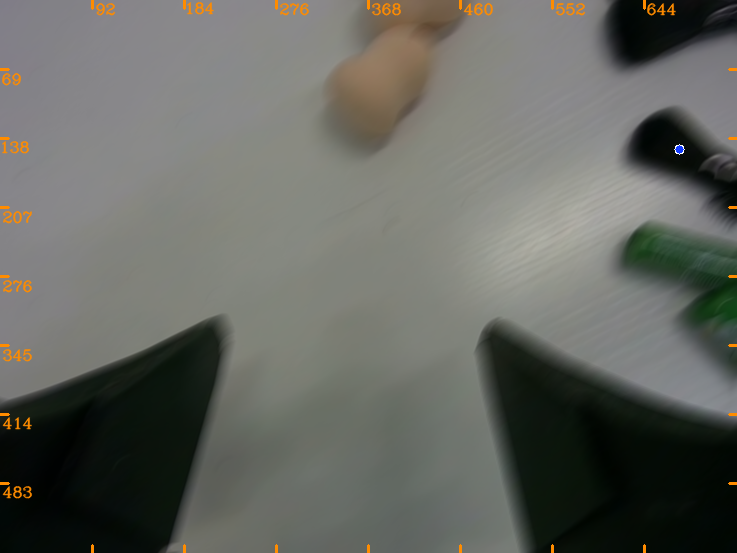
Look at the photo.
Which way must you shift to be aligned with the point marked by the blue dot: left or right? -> right
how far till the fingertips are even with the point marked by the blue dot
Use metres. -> 0.095 m
